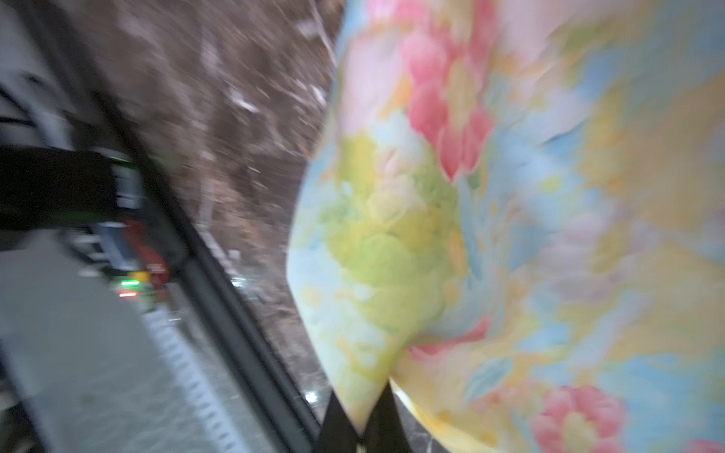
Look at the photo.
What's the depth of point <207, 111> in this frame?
218 millimetres
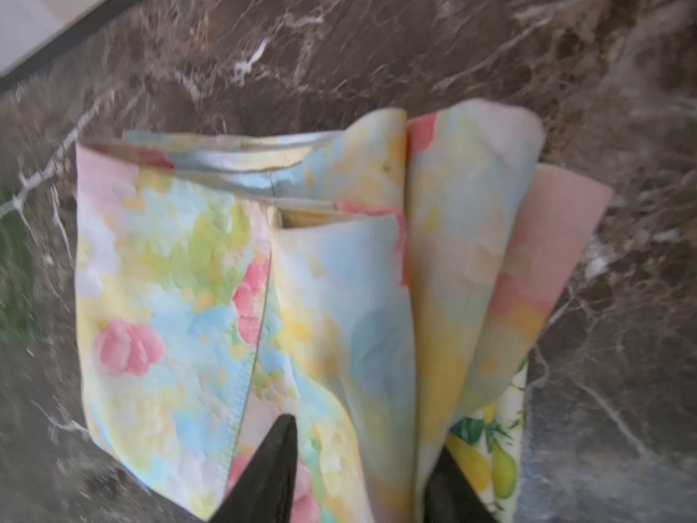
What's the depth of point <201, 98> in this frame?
189 millimetres
